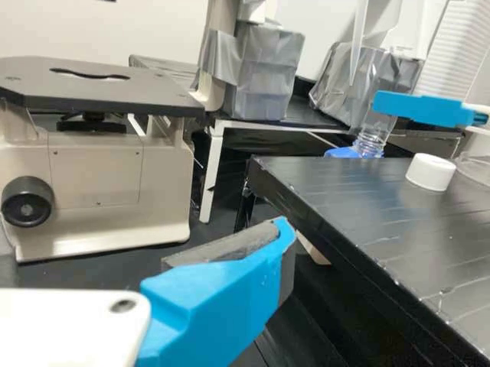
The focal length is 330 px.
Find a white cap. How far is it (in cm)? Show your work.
Location: (431, 172)
Endpoints: (424, 187), (437, 157)
Size in pixels = sqrt((437 - 424)**2 + (187 - 157)**2) = 33 px
True size ~ 3.3 cm
Depth = focal length * true size / size in pixels = 330 * 3.3 / 33 = 33.0 cm
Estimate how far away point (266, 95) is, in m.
0.43
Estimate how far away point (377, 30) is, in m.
0.53
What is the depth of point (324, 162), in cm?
34.5
